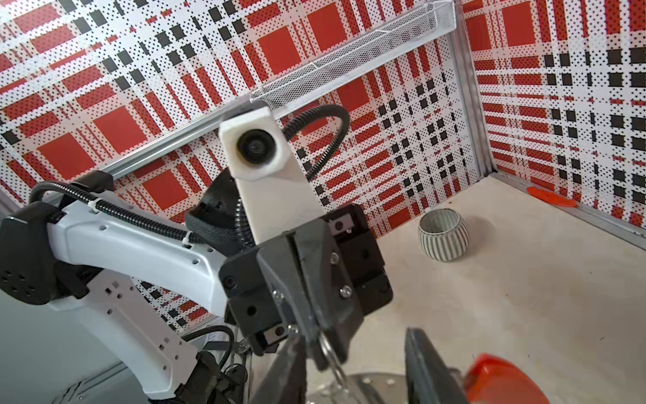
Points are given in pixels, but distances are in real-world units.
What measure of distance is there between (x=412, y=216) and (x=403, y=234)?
0.135m

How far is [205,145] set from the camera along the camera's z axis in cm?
67.5

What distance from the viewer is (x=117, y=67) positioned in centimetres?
60.2

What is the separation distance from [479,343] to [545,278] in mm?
161

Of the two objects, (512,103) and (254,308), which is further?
(512,103)

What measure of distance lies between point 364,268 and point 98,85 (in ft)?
2.197

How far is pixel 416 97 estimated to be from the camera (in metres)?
0.712

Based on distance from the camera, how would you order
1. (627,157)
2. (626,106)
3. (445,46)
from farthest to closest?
(445,46)
(627,157)
(626,106)

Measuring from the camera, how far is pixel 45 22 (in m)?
0.563

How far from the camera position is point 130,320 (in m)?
0.403

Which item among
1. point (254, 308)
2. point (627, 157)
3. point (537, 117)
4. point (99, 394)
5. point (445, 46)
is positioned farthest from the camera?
point (99, 394)

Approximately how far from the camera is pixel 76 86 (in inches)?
23.82

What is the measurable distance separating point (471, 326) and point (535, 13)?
522 millimetres

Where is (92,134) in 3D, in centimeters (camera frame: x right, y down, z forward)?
(-46.3, -13.0, 63.9)

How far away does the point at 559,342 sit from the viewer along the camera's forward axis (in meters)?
0.377

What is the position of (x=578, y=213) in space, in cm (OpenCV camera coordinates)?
(52.4, 2.2, 53.4)

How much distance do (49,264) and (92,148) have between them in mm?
411

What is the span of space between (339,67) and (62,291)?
0.537m

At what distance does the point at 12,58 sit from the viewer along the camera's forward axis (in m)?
0.577

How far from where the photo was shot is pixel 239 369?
611mm

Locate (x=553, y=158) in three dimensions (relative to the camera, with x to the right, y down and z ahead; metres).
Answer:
(0.510, -0.090, 0.579)

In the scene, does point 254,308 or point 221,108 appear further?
point 221,108

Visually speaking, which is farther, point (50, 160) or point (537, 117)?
point (50, 160)
